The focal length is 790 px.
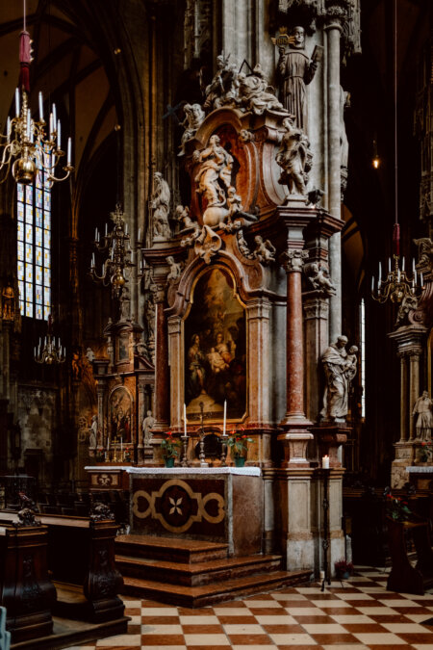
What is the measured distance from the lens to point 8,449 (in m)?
26.0

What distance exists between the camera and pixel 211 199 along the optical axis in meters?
11.0

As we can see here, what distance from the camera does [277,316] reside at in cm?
1046

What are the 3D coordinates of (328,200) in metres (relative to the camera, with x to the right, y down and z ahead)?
(1.57, -1.74, 11.09)

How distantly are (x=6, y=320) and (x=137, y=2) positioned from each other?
35.4 ft

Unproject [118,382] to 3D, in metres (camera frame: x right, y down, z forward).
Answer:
(-2.30, 1.36, 18.69)

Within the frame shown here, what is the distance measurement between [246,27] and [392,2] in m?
11.8

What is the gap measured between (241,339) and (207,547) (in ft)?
9.50

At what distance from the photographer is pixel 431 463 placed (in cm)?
1747

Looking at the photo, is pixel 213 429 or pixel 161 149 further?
pixel 161 149

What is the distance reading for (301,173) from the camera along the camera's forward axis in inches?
398

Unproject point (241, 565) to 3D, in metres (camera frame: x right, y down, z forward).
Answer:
(0.28, 2.69, 8.85)

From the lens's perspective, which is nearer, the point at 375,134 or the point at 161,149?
the point at 161,149

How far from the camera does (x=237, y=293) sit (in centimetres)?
1050

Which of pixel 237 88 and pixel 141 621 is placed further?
pixel 237 88

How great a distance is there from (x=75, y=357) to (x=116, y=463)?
1206 cm

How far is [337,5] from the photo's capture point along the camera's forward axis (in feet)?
37.6

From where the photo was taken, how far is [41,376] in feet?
94.8

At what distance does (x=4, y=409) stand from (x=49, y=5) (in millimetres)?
12314

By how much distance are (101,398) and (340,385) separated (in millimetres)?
10199

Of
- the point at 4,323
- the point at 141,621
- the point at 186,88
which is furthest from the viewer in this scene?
the point at 4,323

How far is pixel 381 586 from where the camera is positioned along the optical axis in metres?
9.12

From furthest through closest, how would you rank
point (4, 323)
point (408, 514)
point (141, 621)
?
point (4, 323) → point (408, 514) → point (141, 621)
